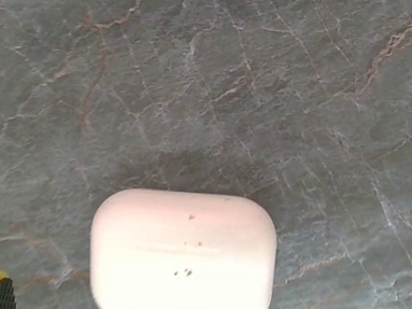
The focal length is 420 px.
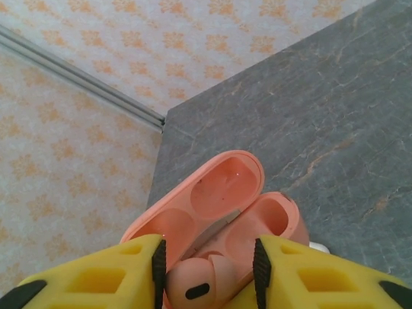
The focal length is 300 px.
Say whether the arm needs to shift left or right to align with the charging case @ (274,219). right
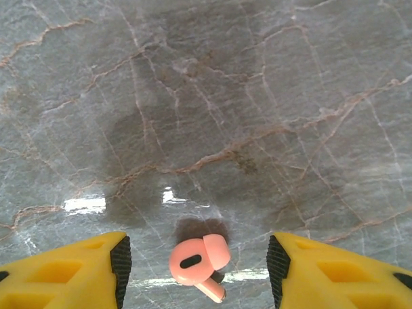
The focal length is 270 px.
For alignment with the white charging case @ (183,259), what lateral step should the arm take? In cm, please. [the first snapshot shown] 1 cm left
